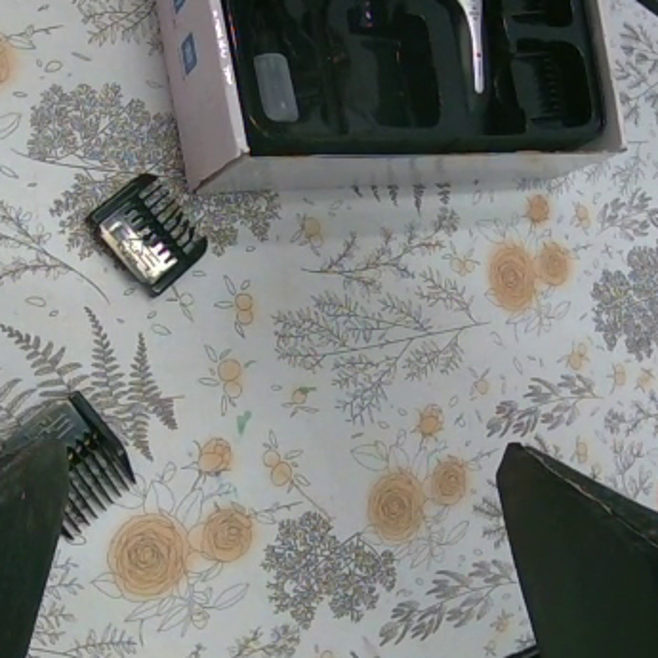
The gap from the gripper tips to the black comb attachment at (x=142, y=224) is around 234mm.
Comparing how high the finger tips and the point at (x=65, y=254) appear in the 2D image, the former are lower.
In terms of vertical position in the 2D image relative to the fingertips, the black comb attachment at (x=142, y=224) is further up.
